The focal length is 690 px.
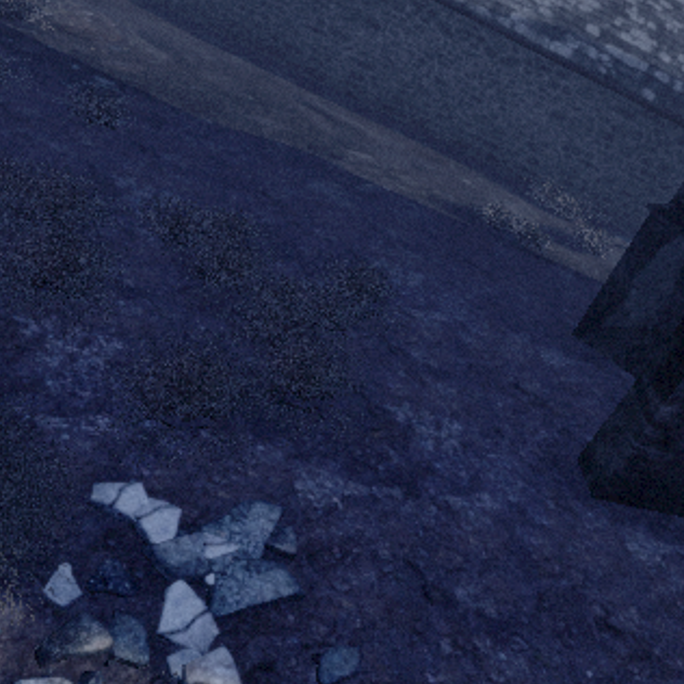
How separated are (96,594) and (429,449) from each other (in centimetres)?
325

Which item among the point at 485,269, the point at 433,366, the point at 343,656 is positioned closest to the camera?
the point at 343,656

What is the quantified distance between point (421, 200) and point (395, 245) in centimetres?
250

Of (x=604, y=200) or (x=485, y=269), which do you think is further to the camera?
(x=604, y=200)

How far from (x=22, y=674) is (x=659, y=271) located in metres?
8.42

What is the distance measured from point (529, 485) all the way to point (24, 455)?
14.3 feet

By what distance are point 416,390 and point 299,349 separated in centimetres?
156

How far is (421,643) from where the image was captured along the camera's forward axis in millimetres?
4832

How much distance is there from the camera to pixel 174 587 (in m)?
4.61

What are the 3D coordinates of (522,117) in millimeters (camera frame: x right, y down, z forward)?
(4326, -5261, 15946)

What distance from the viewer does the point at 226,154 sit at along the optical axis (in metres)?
11.1

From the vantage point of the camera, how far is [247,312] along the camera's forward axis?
7078 millimetres

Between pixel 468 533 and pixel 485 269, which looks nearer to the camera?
pixel 468 533

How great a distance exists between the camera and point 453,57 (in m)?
15.8

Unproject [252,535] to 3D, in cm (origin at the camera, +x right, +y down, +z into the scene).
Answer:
(-60, 139, 511)

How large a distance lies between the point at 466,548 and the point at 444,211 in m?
8.11

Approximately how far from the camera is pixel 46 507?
15.5 feet

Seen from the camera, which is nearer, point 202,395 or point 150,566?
point 150,566

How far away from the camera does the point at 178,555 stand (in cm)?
478

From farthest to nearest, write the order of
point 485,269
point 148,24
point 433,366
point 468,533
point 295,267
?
point 148,24 → point 485,269 → point 295,267 → point 433,366 → point 468,533

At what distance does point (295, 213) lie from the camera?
10.2m

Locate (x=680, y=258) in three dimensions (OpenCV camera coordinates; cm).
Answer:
(465, -115, 886)

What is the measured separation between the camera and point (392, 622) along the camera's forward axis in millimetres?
4918
